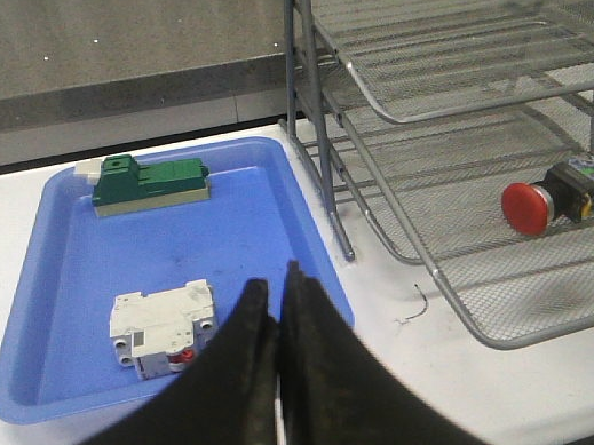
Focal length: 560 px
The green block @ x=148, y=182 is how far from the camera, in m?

roughly 0.582 meters

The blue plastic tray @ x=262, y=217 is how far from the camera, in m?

roughly 0.572 meters

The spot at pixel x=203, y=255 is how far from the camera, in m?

roughly 0.532 meters

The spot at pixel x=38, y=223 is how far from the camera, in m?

roughly 0.546 meters

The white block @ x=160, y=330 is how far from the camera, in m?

roughly 0.416 meters

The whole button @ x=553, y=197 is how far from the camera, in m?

roughly 0.387 meters

